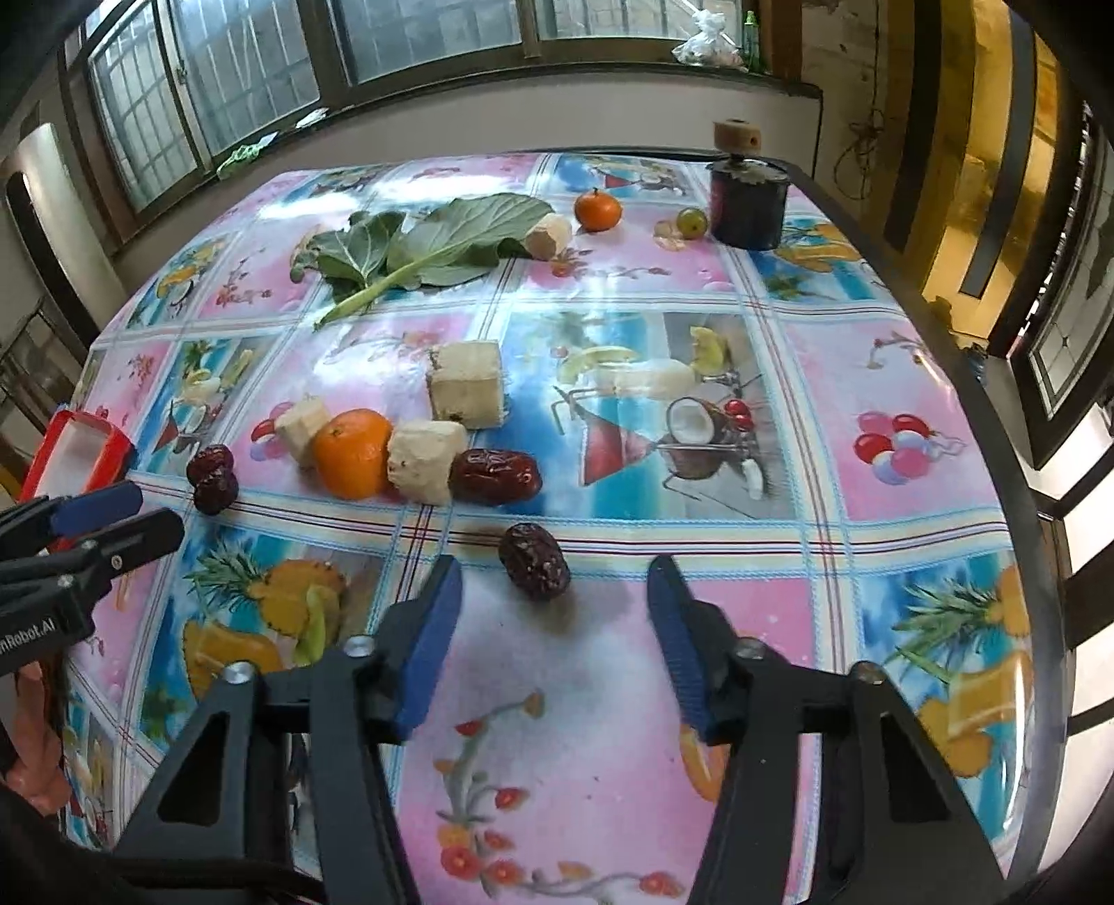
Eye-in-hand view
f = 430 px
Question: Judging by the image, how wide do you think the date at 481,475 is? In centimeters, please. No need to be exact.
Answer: Approximately 2 centimetres.

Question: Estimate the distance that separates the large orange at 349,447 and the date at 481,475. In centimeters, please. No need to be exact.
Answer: Approximately 5 centimetres.

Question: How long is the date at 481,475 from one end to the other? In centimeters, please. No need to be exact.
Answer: Approximately 3 centimetres.

